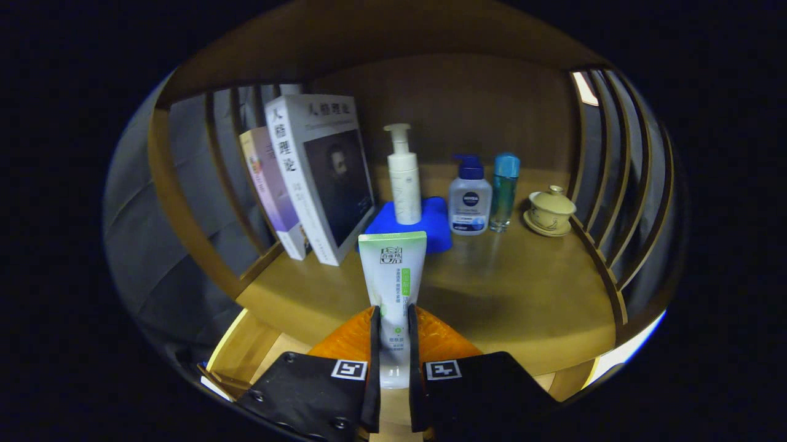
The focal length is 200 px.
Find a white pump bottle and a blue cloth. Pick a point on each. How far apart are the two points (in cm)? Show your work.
White pump bottle: pixel (403, 175), depth ≈ 27.7 cm
Blue cloth: pixel (434, 224), depth ≈ 29.5 cm
Difference across the image ≈ 9.3 cm
Depth difference = 29.5 − 27.7 = 1.8 cm
Straight-line distance = √(difference across the image² + depth difference²) = √(9.3² + 1.8²) = 9.5 cm
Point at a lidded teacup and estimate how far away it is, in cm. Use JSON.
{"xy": [549, 212], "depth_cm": 23.8}
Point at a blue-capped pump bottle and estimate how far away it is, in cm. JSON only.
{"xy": [470, 196], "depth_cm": 25.8}
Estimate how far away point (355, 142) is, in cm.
29.5
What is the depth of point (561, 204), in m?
0.231
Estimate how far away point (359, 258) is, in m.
0.287
